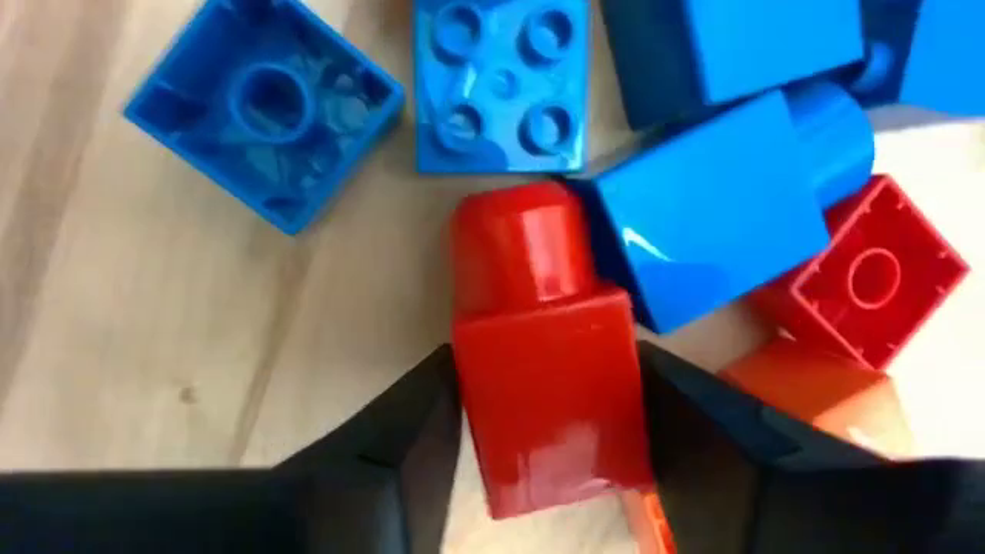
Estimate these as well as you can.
Prompt: Looking at the small red block near (x=548, y=370), how wide is it, in mm?
Response: 31

Prompt: In the real world, how long is the small red block near (x=548, y=370), in mm?
Response: 57

Prompt: how far away is the small red block near (x=548, y=370) from the camera in this shot
(in mm)
Response: 85

Prompt: Straight-line distance, the blue block near (x=724, y=208) to the small red block near (x=548, y=370), in mm?
Response: 44

